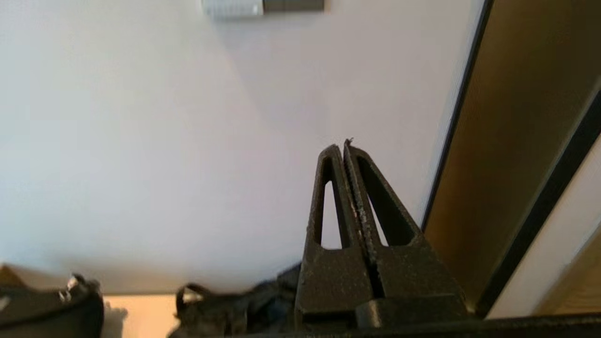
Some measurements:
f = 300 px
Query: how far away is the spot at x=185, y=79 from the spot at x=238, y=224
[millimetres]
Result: 345mm
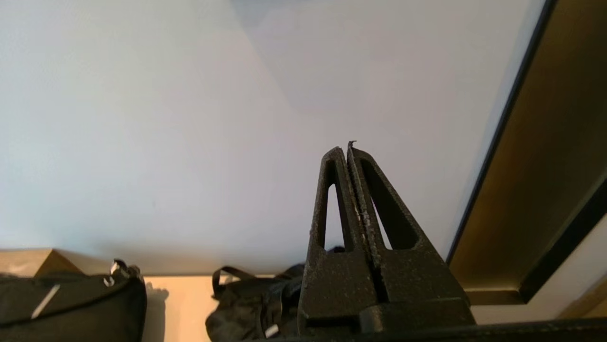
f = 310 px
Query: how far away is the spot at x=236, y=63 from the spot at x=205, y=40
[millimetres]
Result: 52mm
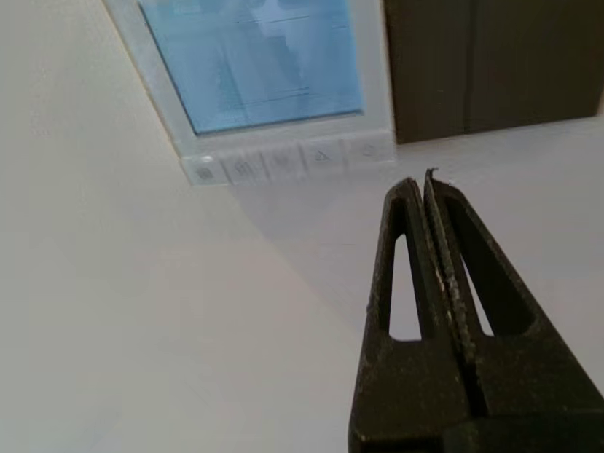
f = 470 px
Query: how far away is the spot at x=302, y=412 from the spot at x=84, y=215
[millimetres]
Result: 216mm
